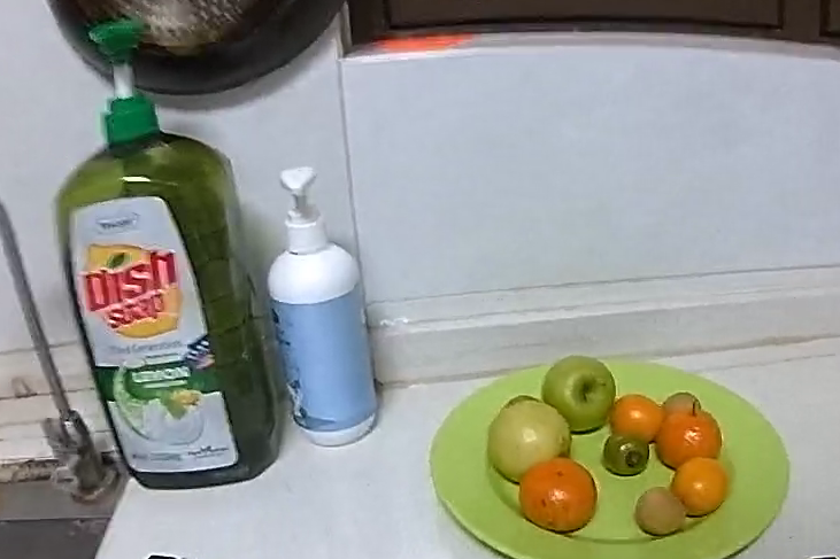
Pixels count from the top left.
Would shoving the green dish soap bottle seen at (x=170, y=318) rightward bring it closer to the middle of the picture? Yes
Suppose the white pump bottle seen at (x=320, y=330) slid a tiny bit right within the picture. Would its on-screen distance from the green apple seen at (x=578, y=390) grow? No
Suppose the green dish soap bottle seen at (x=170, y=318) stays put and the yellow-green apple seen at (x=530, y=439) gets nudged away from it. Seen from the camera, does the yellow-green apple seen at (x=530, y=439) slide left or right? Right
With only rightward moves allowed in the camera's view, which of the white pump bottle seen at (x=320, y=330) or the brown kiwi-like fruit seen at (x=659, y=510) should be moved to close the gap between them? The white pump bottle
